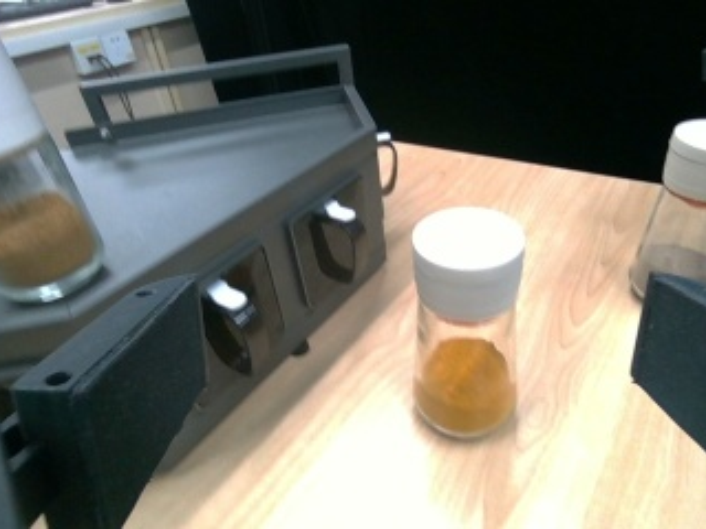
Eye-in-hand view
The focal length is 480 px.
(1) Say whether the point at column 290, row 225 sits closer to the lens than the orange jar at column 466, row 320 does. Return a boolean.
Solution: False
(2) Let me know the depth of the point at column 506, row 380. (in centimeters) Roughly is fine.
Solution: 30 centimeters.
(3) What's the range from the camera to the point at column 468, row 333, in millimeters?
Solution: 276 millimeters.
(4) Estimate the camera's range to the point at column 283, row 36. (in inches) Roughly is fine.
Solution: 58 inches.
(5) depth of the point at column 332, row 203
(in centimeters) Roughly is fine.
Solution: 36 centimeters.
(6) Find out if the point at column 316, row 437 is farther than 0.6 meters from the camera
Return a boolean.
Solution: False
